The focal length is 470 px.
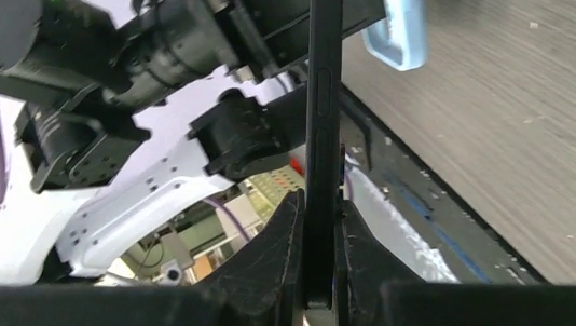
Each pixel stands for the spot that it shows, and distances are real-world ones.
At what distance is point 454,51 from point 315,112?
19.5 cm

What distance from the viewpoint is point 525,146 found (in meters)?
0.249

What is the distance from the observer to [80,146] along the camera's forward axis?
342 millimetres

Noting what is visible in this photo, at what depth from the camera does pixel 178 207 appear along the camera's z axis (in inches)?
20.40

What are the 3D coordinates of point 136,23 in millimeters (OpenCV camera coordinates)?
(-99, -92, 313)

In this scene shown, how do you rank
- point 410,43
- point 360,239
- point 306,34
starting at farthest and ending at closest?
1. point 306,34
2. point 410,43
3. point 360,239

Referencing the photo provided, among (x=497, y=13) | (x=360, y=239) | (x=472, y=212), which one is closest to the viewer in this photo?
(x=360, y=239)

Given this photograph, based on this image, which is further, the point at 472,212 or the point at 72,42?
the point at 472,212

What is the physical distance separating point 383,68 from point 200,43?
0.151 metres

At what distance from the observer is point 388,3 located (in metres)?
0.266

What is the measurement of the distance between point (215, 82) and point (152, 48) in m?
0.519

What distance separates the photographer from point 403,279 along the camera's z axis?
80 millimetres

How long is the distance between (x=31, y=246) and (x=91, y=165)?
0.133 metres

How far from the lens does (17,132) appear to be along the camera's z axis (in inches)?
15.04

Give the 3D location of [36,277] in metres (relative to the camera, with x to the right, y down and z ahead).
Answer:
(-0.250, 0.115, 0.492)

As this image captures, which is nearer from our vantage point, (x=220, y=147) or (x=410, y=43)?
(x=410, y=43)

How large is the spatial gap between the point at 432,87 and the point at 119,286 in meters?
0.306

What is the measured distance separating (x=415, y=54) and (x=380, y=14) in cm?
3.4

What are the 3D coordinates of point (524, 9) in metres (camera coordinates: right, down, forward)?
(0.109, -0.071, 0.202)

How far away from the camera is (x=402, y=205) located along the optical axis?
0.472 meters

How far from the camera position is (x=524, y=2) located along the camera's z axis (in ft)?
0.657

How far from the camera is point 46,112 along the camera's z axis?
1.143ft

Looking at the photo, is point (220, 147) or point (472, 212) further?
point (220, 147)
